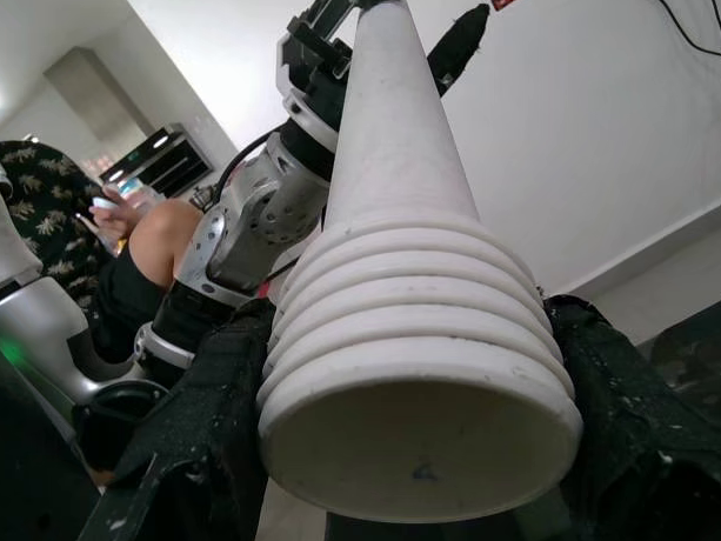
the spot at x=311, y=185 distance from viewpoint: 11 in.
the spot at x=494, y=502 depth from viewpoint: 3 in.
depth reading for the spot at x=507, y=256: 3 in.
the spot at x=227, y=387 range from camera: 3 in.
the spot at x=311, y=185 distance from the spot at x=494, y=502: 9 in.
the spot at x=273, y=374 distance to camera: 3 in.
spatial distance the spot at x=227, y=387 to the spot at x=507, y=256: 2 in.
